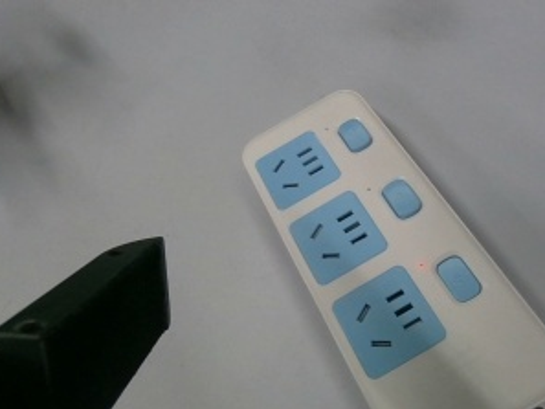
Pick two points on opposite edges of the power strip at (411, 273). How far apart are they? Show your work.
True span ~ 6.8 cm
Opposite edges: (325, 319), (475, 240)
Apparent span = sqrt((475 - 325)**2 + (319 - 240)**2) = 170 px
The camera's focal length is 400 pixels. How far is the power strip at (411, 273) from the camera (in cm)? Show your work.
Depth = focal length * true span / apparent span = 400 * 6.8 / 170 = 16.0 cm
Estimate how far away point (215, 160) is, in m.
0.25
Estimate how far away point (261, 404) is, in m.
0.18
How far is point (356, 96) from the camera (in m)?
0.21
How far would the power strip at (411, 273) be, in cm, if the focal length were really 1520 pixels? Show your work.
Depth = focal length * true span / apparent span = 1520 * 6.8 / 170 = 60.8 cm
